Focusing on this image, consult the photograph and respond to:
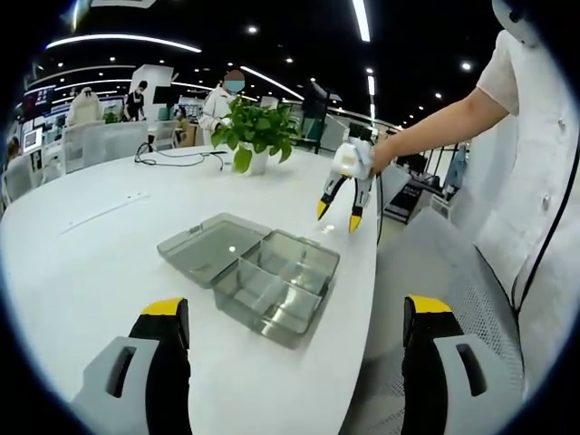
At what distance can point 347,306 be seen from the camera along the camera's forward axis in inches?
9.80

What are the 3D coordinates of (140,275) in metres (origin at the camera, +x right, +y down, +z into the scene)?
(-0.221, 0.085, 0.199)

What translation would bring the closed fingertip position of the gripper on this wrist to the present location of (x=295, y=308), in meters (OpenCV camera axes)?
(-0.001, 0.063, 0.116)

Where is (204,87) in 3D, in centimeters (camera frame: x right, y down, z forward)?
(-250.3, -359.2, 399.2)

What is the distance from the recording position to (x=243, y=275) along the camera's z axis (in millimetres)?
233

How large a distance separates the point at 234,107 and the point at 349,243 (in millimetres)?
644

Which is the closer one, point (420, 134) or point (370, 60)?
point (420, 134)

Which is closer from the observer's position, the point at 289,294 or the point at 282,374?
the point at 282,374

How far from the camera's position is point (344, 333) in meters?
0.206

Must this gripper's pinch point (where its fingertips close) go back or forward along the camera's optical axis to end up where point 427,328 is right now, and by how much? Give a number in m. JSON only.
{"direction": "back", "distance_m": 0.053}

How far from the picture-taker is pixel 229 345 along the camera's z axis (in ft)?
0.533

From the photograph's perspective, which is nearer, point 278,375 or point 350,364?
point 278,375

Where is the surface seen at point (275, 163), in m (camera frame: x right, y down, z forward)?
(-0.099, -0.286, 1.008)

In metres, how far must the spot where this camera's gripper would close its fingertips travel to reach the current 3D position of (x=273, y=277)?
0.105

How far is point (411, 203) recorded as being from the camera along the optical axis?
259.4cm

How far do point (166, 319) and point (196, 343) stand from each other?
130mm

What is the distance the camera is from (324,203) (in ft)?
1.404

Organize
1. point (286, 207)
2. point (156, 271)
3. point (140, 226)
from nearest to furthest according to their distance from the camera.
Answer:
1. point (156, 271)
2. point (140, 226)
3. point (286, 207)

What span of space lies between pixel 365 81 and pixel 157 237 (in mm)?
5019

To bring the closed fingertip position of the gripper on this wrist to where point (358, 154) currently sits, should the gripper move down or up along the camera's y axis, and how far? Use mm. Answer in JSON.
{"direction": "up", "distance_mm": 170}

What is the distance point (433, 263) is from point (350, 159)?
23.1cm

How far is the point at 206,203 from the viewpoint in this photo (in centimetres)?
44.0

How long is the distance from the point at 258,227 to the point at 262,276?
125 mm

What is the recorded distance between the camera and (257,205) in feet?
1.609

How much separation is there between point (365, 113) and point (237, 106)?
17.978 feet

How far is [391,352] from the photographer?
0.172 m

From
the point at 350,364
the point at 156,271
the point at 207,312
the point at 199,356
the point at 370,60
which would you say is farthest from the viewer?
the point at 370,60
